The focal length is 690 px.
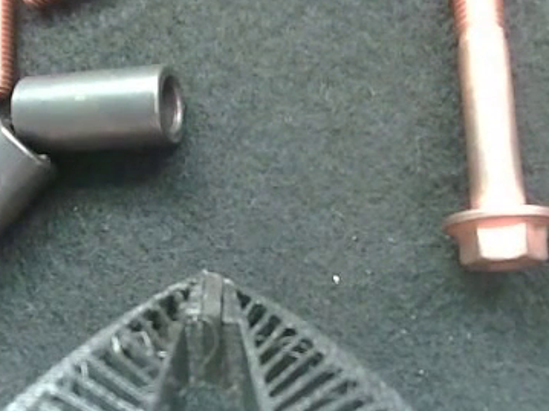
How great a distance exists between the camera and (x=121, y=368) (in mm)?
104

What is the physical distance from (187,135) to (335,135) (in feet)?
0.113

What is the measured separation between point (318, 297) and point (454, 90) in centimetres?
5.2

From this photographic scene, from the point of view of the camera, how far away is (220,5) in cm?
16.2

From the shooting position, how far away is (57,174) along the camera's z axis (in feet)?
0.539

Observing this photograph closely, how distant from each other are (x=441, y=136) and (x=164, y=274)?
0.221 feet

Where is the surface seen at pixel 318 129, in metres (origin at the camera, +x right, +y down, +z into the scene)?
(0.010, -0.017, 0.153)

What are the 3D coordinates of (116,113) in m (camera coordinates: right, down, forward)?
(-0.035, -0.020, 0.153)

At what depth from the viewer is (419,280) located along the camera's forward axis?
0.145 meters

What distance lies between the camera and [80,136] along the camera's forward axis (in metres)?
0.156

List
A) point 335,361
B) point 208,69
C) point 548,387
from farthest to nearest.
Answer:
point 208,69 > point 548,387 > point 335,361

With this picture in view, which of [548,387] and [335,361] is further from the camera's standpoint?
[548,387]

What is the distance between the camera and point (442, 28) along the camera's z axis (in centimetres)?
15.1

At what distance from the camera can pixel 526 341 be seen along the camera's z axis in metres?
0.139

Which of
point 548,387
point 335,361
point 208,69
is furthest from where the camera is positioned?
point 208,69

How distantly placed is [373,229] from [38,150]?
80mm

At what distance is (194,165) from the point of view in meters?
0.158

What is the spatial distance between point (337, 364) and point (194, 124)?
7.4cm

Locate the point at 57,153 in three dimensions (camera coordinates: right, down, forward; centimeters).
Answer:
(-5.2, -1.2, 16.3)

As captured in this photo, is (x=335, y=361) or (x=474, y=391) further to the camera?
(x=474, y=391)

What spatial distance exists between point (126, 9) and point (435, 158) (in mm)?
82

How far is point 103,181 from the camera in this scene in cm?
16.2

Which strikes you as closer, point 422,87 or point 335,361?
point 335,361
